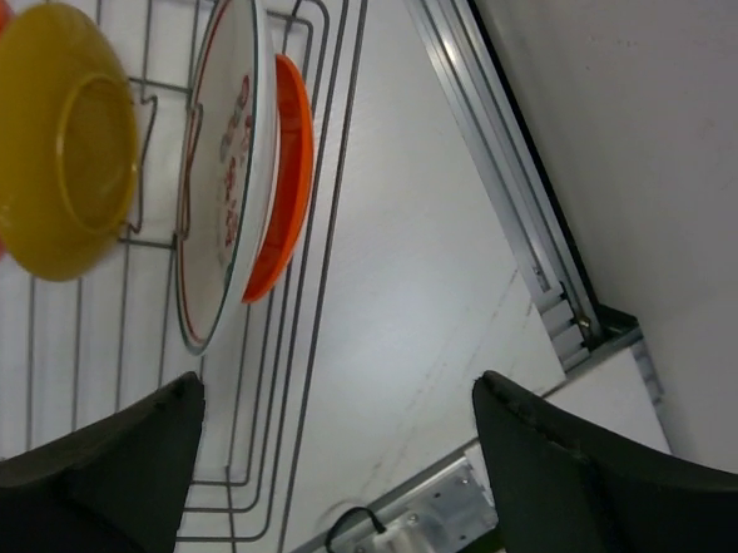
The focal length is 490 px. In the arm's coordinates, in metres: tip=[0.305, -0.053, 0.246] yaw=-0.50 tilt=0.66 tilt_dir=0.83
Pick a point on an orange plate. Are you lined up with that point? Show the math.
Orange plate: pixel (293, 151)
Where the gripper would land if lowered straight down: (280, 271)
Error right in the picture ≈ 0.000 m
Error up in the picture ≈ 0.079 m
Picture right, in the arm's axes = (cos(yaw), sin(yaw)) = (cos(-0.50), sin(-0.50)) = (0.878, -0.479)
Picture up, in the arm's axes = (-sin(yaw), cos(yaw)) = (0.479, 0.878)
Move = error right × picture right + error up × picture up = 0.000 × (0.878, -0.479) + 0.079 × (0.479, 0.878) = (0.038, 0.069) m
Goal = tip + move = (0.305, -0.053) + (0.038, 0.069) = (0.343, 0.016) m
Distance to move = √(0.038² + 0.069²) = 0.079 m
Lined up (within 0.02 m)? 0.079 ≥ 0.02, so no
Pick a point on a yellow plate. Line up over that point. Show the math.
Yellow plate: pixel (55, 138)
Where the gripper would land if lowered straight down: (280, 271)
Error right in the picture ≈ -0.114 m
Error up in the picture ≈ 0.085 m
Picture right, in the arm's axes = (cos(yaw), sin(yaw)) = (cos(-0.50), sin(-0.50)) = (0.878, -0.479)
Picture up, in the arm's axes = (-sin(yaw), cos(yaw)) = (0.479, 0.878)
Move = error right × picture right + error up × picture up = -0.114 × (0.878, -0.479) + 0.085 × (0.479, 0.878) = (-0.059, 0.129) m
Goal = tip + move = (0.305, -0.053) + (-0.059, 0.129) = (0.246, 0.076) m
Distance to move = √((-0.059)² + 0.129²) = 0.142 m
Lined up to begin with (within 0.02 m)? 0.142 ≥ 0.02, so no
